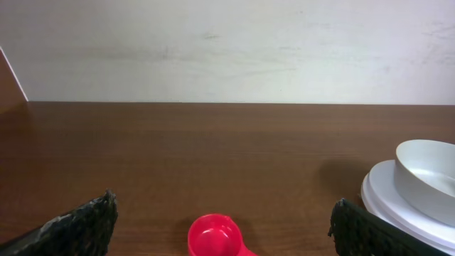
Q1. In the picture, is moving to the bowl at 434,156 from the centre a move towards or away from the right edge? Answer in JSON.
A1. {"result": "towards"}

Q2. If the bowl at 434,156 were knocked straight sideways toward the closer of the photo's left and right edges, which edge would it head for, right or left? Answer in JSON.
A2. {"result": "right"}

